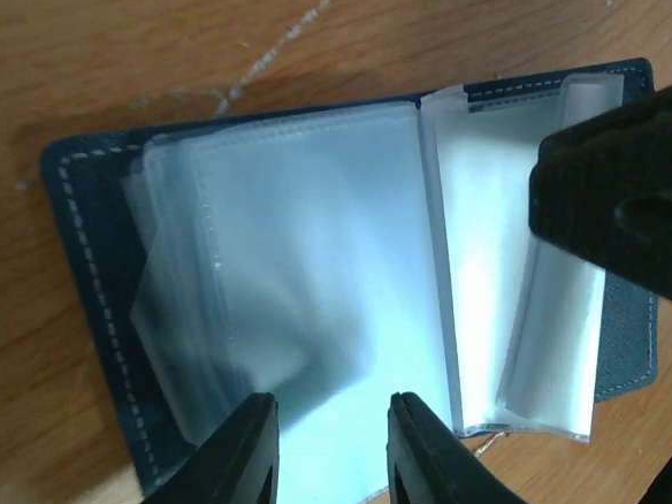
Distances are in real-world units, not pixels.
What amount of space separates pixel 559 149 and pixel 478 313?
5.0 cm

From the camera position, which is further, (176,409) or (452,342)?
(452,342)

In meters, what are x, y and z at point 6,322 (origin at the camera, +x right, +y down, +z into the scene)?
(-0.060, 0.013, 0.079)

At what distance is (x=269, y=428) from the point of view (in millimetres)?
86

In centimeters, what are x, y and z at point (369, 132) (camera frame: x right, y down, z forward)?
(0.7, -2.6, 10.0)

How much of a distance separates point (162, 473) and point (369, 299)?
0.06 meters

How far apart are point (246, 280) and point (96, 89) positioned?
0.149ft

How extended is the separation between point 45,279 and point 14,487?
4.0 centimetres

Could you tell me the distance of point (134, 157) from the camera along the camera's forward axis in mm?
81

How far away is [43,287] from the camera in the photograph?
0.08m

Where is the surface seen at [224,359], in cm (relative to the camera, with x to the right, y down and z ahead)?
(-2.2, 2.1, 8.9)

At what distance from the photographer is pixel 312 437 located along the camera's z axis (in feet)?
0.33

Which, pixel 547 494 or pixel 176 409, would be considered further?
pixel 547 494

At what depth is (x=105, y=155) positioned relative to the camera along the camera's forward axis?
0.08 m

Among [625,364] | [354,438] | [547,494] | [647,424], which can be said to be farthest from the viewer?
[647,424]

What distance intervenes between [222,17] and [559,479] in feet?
0.67

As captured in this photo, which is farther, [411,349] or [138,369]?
[411,349]

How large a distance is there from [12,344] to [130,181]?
0.04m

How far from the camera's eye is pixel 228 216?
84 millimetres

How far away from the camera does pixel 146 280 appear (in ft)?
0.27

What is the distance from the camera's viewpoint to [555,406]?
11.6cm

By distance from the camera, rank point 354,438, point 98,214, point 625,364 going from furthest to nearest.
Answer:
1. point 625,364
2. point 354,438
3. point 98,214

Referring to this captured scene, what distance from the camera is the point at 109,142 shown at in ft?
0.26
